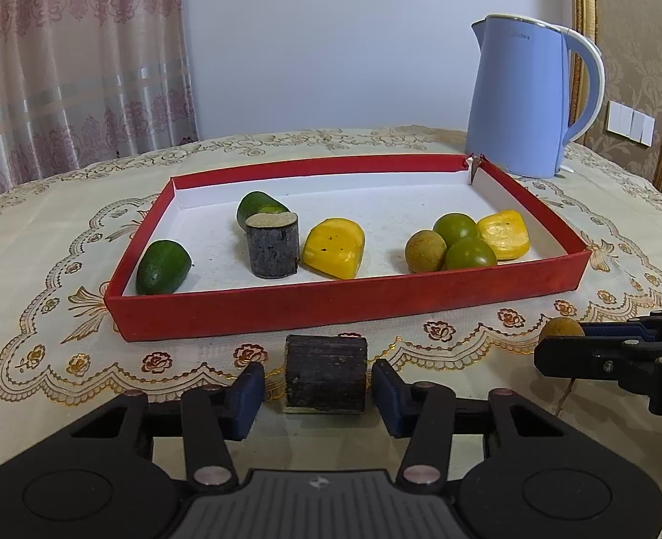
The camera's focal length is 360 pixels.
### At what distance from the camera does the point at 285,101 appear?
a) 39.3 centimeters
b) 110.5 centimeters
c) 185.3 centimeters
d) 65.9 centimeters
b

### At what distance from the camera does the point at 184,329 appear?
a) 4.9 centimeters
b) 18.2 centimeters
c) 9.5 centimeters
b

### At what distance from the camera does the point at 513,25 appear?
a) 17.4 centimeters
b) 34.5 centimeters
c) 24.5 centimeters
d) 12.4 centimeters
b

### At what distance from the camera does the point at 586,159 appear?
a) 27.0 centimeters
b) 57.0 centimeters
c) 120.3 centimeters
b

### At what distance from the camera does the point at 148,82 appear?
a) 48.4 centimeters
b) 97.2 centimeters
b

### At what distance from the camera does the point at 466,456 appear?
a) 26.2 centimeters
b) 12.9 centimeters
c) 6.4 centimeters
b

